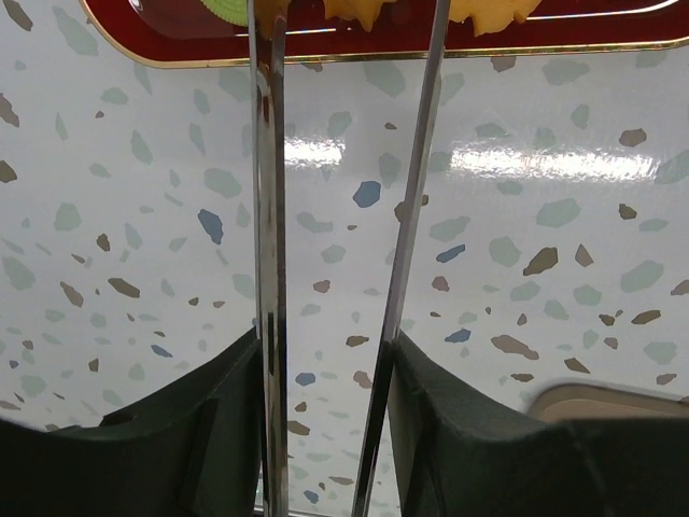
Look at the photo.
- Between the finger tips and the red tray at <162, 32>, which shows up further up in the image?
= the red tray at <162, 32>
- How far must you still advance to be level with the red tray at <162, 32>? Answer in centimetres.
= 11.0
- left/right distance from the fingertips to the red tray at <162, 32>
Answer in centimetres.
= 7.2 left
